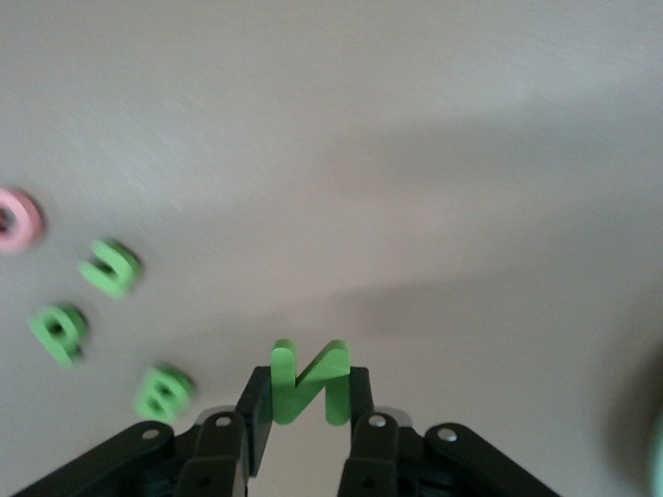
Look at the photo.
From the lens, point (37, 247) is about 22.2 cm away.
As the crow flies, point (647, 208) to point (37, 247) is 33.2 cm.
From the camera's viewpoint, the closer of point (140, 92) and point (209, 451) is point (209, 451).
